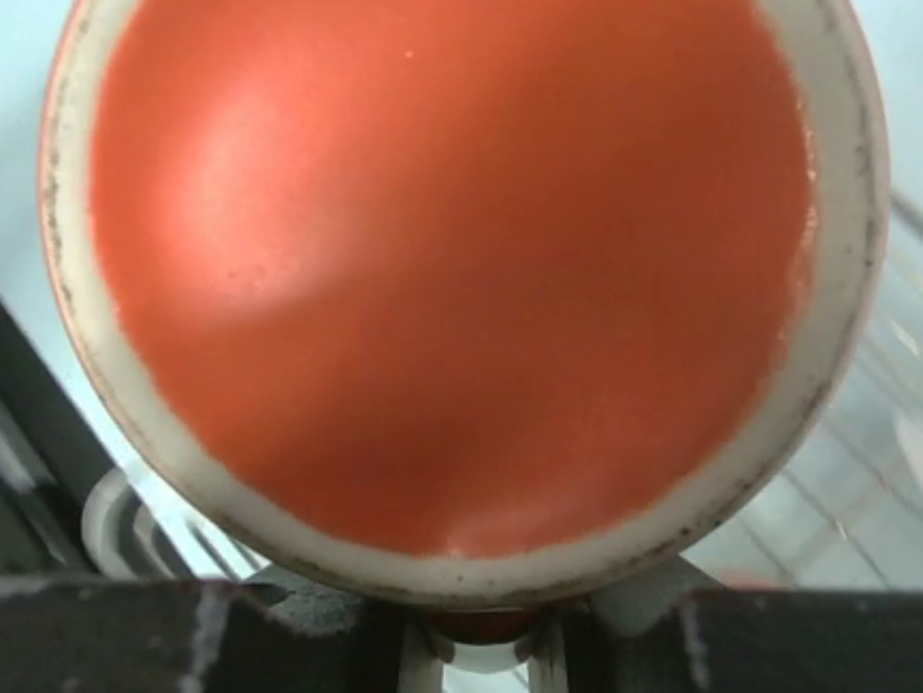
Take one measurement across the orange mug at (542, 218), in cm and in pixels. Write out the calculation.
True span ≈ 6.7 cm
Edges: (43, 218), (885, 218)
Span in the image = 885 − 43 = 842 px
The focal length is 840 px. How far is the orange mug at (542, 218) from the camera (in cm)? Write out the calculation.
Distance = focal length × true span ÷ span in the image = 840 × 6.7 ÷ 842 = 6.7 cm
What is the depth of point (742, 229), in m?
0.066
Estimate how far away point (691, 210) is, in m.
0.066
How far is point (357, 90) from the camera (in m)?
0.064
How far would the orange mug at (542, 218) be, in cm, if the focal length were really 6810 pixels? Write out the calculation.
Distance = focal length × true span ÷ span in the image = 6810 × 6.7 ÷ 842 = 54.2 cm
